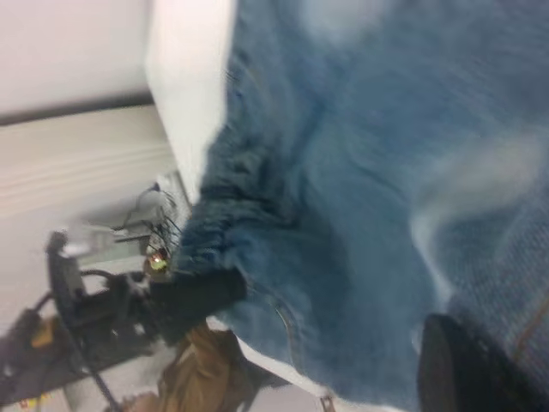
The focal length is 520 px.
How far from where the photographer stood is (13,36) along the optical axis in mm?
783

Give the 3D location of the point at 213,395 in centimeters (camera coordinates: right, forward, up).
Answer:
(-23.6, 219.2, -77.1)

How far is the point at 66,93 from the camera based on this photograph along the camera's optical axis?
3.331ft

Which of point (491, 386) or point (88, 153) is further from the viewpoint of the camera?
point (88, 153)

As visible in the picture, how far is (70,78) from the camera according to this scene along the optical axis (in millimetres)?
965

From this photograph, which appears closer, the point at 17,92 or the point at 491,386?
the point at 491,386

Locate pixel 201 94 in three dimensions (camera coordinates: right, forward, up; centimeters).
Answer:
(-9.5, 72.1, 16.0)

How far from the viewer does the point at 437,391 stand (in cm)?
9.3

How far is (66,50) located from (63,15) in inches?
3.96

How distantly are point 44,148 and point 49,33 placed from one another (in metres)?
0.263

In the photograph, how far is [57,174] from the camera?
3.335ft

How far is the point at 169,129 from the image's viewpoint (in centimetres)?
99.1

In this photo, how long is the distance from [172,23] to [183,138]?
0.213 metres

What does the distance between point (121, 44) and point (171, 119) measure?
0.152m

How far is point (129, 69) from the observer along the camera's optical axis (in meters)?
1.013

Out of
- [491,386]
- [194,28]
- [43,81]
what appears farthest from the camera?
[43,81]

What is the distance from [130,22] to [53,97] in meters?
0.259

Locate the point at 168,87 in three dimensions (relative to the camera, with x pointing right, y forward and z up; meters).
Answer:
(-0.173, 0.895, 0.210)

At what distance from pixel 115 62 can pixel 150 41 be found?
0.307 feet

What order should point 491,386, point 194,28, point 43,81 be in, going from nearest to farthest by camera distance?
point 491,386 → point 194,28 → point 43,81

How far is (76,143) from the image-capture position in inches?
40.43

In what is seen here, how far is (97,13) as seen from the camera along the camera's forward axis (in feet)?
2.634
